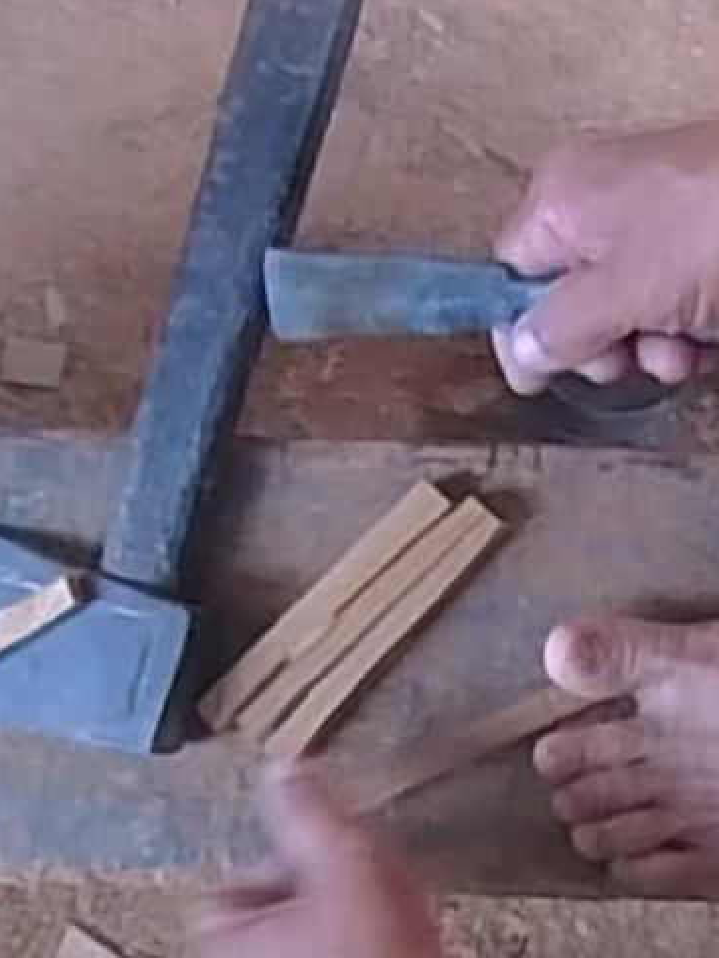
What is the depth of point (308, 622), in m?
0.60
